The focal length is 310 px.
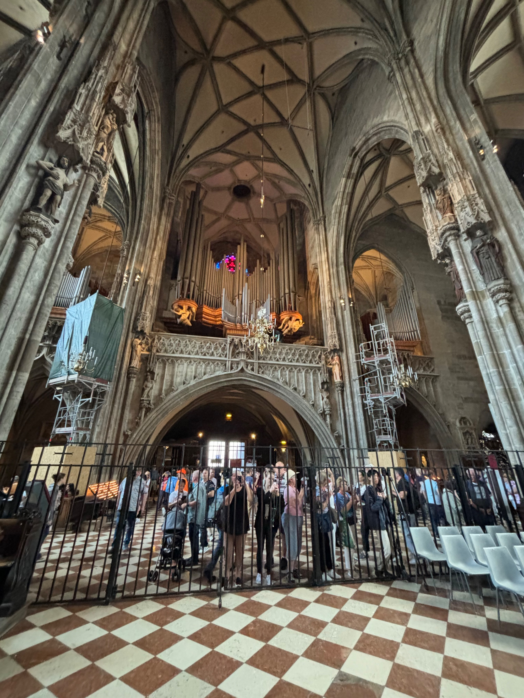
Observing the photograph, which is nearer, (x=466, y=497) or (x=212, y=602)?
(x=212, y=602)

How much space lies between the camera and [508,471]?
5.95m

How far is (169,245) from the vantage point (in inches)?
637

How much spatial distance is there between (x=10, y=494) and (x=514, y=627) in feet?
20.2

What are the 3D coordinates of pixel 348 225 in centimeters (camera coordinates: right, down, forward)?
(383, -545, 1354)

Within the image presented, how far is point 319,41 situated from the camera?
11.5 metres

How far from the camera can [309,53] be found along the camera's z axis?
11.9m

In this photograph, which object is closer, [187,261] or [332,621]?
[332,621]

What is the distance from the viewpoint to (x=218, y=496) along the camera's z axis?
5.11m

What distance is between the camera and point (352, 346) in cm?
1146

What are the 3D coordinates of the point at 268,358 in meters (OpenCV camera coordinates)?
(0.24, 0.34, 11.34)

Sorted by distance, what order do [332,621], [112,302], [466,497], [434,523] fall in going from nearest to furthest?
[332,621] < [466,497] < [434,523] < [112,302]

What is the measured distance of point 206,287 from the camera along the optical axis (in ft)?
45.6

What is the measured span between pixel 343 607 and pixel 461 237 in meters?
6.81

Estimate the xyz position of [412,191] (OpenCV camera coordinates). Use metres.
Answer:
(7.23, -7.56, 14.73)

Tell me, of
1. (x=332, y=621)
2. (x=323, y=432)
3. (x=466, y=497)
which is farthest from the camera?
(x=323, y=432)

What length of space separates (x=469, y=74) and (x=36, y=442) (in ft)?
44.2

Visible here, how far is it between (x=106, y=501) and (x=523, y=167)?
17.7 metres

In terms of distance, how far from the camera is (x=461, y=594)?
364 cm

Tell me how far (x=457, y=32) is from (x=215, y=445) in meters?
19.8

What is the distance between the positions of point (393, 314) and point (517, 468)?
12169 mm

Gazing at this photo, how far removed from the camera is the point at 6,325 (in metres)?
3.93
